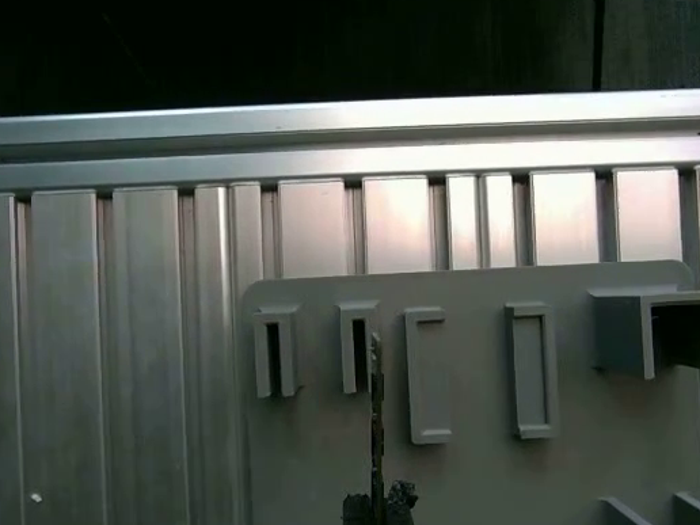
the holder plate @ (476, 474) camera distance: 240 mm.
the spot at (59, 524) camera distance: 243 mm.
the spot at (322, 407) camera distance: 242 mm.
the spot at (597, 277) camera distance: 248 mm.
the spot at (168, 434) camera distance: 245 mm.
